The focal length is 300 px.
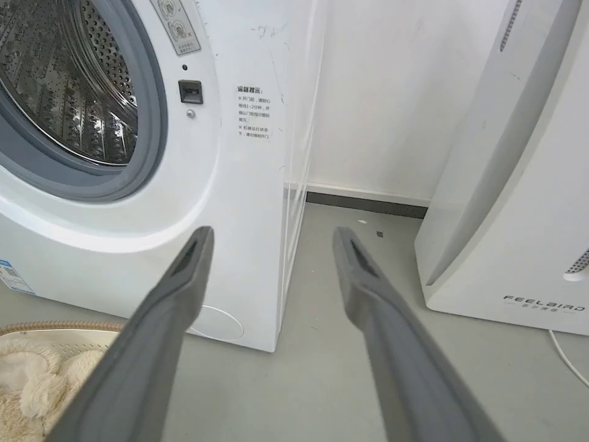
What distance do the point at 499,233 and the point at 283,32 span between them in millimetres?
458

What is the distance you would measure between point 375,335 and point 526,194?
0.485 meters

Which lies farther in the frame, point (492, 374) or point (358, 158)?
point (358, 158)

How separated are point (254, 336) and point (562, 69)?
562 millimetres

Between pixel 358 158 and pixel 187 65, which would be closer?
pixel 187 65

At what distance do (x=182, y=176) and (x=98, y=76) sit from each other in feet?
1.299

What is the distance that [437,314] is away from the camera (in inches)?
26.87

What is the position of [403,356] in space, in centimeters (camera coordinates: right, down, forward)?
(2.4, 3.0, 6.9)

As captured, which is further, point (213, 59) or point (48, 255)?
point (48, 255)

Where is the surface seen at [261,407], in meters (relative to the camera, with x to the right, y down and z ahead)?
(-0.058, 0.319, 0.513)

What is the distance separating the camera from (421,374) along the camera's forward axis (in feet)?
0.214

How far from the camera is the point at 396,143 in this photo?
79.8 cm

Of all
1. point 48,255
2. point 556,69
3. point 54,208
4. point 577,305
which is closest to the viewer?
point 556,69

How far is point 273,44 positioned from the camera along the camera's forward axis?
0.769 feet

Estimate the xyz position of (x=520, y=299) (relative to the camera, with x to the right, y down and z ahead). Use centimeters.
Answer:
(42.4, 14.8, 59.7)

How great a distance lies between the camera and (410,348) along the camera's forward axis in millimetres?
70

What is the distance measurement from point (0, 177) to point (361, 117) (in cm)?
73.6

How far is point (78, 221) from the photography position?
1.446ft

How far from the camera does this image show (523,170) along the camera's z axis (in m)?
0.429

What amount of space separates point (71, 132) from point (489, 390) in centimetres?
88.2

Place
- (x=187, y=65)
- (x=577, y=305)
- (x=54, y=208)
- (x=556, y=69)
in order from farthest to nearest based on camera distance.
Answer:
(x=577, y=305)
(x=54, y=208)
(x=556, y=69)
(x=187, y=65)

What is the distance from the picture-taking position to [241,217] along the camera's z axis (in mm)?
353

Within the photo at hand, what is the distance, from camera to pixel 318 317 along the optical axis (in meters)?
0.660
